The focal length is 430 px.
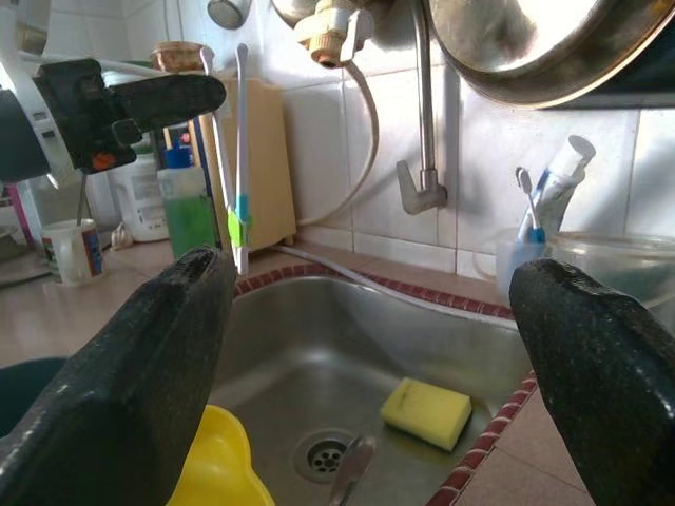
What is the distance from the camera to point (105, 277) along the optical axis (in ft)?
2.309

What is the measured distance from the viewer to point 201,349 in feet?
0.256

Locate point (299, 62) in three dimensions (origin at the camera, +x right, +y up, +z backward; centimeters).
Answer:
(-6.6, 30.4, -70.0)

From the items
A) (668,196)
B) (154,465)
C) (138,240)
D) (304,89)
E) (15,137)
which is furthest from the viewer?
(138,240)

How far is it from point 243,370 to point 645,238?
52.5 cm

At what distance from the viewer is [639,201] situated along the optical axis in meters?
0.422

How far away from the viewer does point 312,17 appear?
0.389 meters

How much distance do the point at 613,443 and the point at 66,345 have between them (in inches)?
21.88

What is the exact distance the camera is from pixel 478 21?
421 millimetres

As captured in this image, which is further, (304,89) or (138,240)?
(138,240)

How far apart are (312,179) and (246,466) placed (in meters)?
0.594

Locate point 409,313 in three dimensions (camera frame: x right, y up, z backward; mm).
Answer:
(93, -89, -550)

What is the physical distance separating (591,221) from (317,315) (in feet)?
1.285

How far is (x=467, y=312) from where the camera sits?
48.6cm

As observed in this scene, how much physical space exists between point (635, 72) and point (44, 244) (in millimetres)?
788

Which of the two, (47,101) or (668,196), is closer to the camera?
(47,101)

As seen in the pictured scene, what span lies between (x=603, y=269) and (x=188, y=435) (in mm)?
377

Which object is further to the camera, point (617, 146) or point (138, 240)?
point (138, 240)

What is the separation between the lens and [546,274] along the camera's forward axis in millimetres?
86

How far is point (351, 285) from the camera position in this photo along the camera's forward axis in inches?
24.24

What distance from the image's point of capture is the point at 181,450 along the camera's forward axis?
7.2 cm

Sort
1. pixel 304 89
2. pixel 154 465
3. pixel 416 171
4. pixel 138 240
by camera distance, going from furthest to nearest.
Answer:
pixel 138 240, pixel 304 89, pixel 416 171, pixel 154 465

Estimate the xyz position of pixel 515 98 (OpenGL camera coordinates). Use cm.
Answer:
(18.4, 15.3, -43.8)
